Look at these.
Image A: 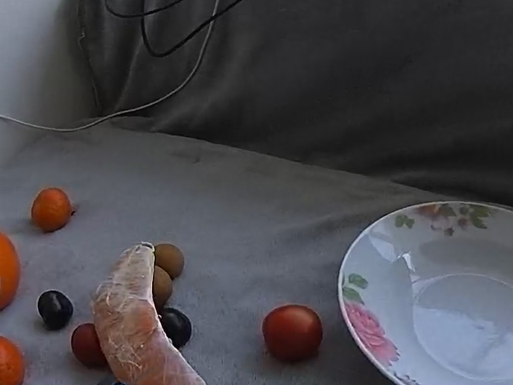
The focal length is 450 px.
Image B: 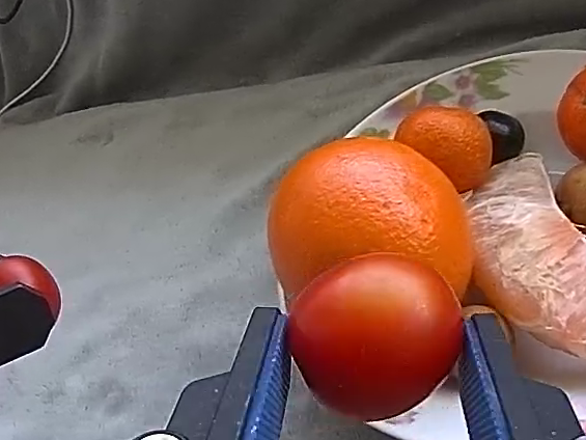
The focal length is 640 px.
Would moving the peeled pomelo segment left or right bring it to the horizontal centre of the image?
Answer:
Left.
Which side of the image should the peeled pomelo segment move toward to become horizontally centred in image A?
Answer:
Right.
